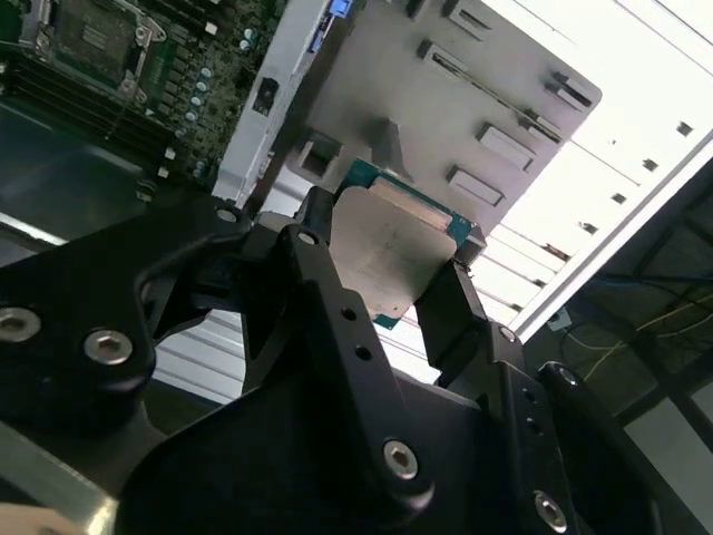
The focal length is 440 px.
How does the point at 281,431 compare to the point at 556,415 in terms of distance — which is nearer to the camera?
the point at 281,431

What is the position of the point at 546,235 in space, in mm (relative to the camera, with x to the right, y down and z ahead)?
(203, -31, 466)

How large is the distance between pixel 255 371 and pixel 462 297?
6.7 cm

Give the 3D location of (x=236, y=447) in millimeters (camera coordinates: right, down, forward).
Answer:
(-16, 25, 61)

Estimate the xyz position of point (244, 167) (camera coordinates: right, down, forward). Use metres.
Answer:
(-0.065, -0.057, 0.258)

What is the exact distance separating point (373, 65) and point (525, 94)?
0.136m

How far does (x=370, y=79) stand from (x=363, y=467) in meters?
0.375

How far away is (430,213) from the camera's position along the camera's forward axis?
13.8cm

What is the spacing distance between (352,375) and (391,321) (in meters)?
0.090

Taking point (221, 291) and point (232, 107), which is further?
point (232, 107)

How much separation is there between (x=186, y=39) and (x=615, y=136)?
39.1 centimetres

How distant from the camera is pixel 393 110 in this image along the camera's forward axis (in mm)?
396

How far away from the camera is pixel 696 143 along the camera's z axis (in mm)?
408

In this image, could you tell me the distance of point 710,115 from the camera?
1.302 ft

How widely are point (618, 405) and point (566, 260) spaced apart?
162.4cm

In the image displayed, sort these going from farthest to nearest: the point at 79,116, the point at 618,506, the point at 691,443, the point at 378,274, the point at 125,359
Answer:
the point at 691,443, the point at 79,116, the point at 378,274, the point at 618,506, the point at 125,359

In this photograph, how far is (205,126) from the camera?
1.297 feet

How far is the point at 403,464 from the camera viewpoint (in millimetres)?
63

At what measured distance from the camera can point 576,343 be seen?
5.219ft

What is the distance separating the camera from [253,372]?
0.097m

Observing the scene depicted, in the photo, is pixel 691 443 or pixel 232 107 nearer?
pixel 232 107

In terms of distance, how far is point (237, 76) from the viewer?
0.371 meters

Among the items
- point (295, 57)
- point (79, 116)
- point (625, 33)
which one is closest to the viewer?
point (295, 57)
